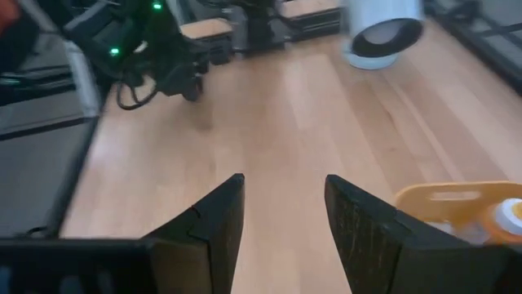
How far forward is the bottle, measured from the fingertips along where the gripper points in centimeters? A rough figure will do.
The approach depth from the fingertips to the bottle is about 9 centimeters.
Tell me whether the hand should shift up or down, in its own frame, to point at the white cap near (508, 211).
In the gripper's own frame, the vertical direction toward the white cap near (508, 211) is down.
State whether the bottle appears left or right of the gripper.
Aligning the TCP with the bottle requires a shift to the right.
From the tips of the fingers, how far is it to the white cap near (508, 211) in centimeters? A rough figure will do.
From the fingertips, the distance to the white cap near (508, 211) comes to 22 centimeters.
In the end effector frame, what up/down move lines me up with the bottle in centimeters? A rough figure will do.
Measured in the wrist cam image, the bottle's vertical distance from the end effector's aim line is 9 centimeters down.
